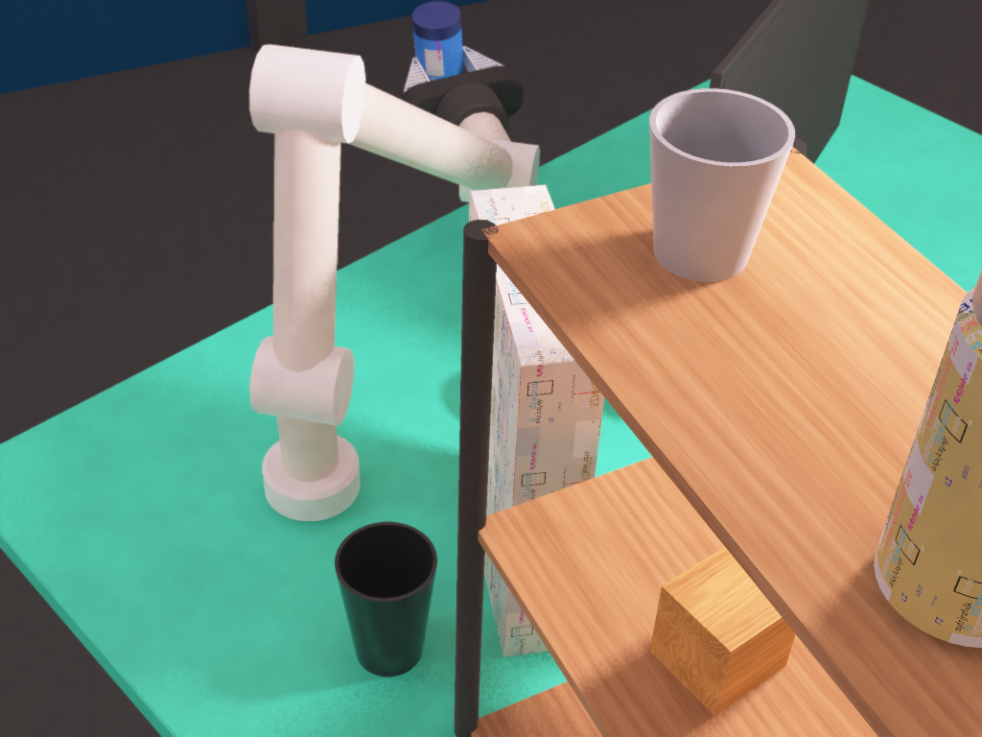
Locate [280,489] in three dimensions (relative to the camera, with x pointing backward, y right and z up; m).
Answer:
(-1.134, -0.180, -0.104)

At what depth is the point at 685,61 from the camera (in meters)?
3.654

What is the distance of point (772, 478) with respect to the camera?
22.22 inches

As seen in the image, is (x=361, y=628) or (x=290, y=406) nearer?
(x=361, y=628)

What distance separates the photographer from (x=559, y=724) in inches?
39.34

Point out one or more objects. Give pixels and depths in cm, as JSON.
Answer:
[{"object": "cup", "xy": [711, 194], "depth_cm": 61.9}, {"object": "block", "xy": [718, 631], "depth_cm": 71.1}]

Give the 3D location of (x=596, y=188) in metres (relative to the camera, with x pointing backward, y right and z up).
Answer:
(-1.544, 0.122, 0.210)

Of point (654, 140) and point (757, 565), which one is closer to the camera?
point (757, 565)

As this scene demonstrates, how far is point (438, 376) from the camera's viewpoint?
1296 mm

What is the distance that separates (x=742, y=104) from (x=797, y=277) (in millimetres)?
91

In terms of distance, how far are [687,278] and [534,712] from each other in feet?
1.520

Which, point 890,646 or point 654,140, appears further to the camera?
point 654,140

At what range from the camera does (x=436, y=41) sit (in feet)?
4.618

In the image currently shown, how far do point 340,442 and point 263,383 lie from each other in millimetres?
132

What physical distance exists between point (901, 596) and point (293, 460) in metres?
0.703

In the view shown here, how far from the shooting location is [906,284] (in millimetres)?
667

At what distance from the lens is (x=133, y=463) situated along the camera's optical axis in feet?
3.927

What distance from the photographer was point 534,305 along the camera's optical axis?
0.655 m
